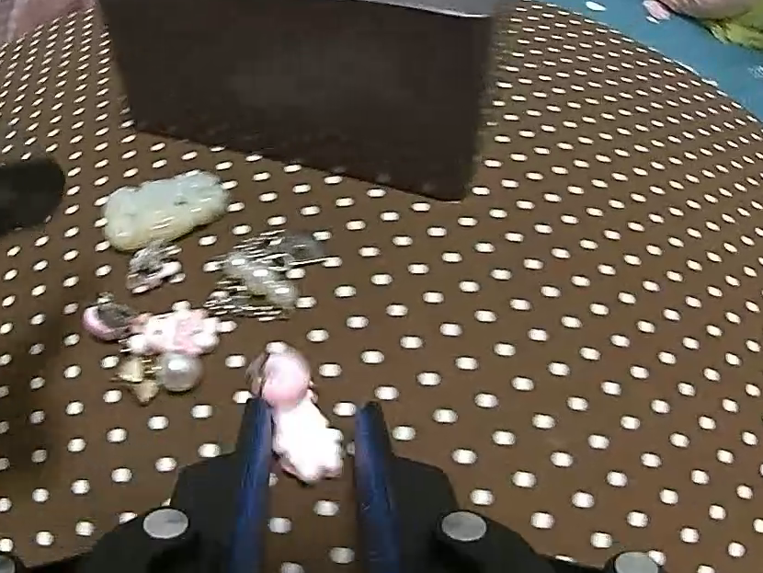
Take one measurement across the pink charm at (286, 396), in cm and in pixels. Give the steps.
Real size ≈ 3.3 cm
Opposite edges: (268, 353), (320, 478)
Size in pixels = √((320 − 268)² + (478 − 353)²) = 135 px
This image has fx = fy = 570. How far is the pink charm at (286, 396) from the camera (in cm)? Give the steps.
Depth = focal length × real size / size in pixels = 570 × 3.3 / 135 = 13.9 cm
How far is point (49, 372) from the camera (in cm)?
15.3
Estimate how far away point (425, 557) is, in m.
0.07
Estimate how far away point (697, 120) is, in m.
0.22
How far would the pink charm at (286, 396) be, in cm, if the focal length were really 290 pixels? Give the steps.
Depth = focal length × real size / size in pixels = 290 × 3.3 / 135 = 7.1 cm
